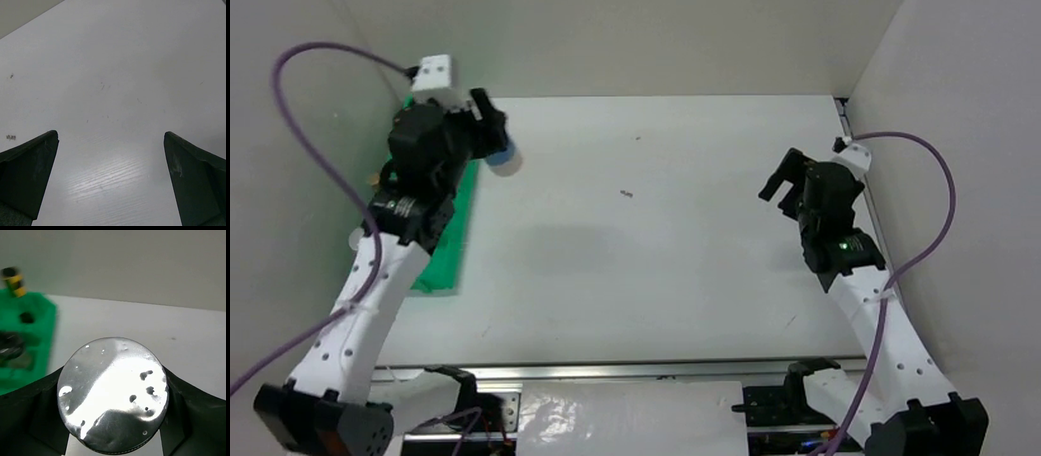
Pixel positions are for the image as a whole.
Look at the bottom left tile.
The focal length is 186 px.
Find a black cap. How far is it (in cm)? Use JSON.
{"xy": [9, 344], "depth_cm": 39.0}
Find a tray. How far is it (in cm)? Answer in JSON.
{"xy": [39, 315], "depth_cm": 55.2}
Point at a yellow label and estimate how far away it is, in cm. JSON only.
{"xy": [13, 280], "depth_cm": 42.5}
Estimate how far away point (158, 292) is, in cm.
63.4
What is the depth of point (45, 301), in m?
0.530
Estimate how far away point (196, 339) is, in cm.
63.5
